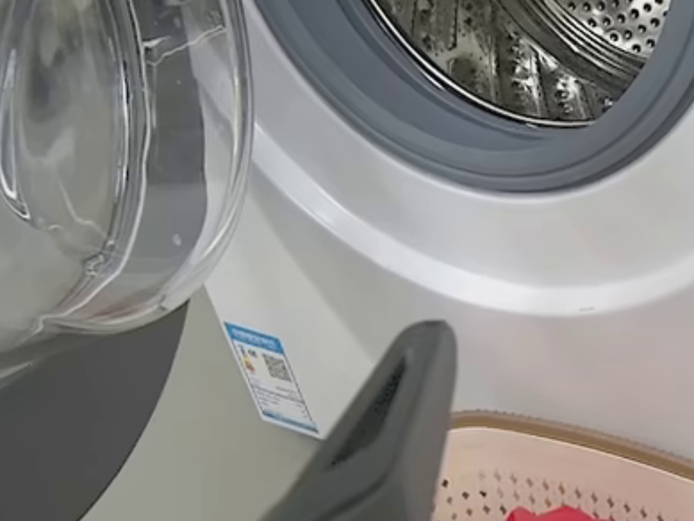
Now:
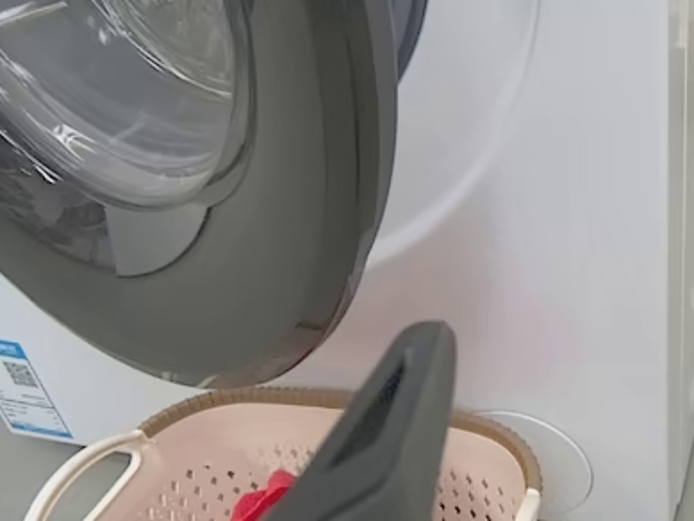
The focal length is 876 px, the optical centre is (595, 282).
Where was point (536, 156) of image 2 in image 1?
out of view
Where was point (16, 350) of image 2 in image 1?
[275, 344]
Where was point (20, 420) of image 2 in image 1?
[272, 409]
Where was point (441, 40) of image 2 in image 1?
out of view
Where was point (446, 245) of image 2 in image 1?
out of view
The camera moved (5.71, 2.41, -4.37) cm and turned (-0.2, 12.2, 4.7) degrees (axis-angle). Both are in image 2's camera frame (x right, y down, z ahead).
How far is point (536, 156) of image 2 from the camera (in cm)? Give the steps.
In image 1: out of view, so can't triangulate
Depth by eye ≈ 50.0 cm
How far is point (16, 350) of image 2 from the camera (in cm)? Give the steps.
In image 1: (275, 344)
Lens distortion: small
With the camera's turn undone = (275, 344) rotated by (0.2, -12.2, -4.7) degrees = (49, 385)
Disparity in y = 385 - 350 = 35 px
Pixels from centre = 385 - 282 = 103 px
Depth = (focal length * move down - pixels from centre * move ahead) / disparity = (876 * 2.41 - 103 * (-4.37)) / 35 = (2111.16 - (-450.11)) / 35 = 2561.27 / 35 = 73.2 cm
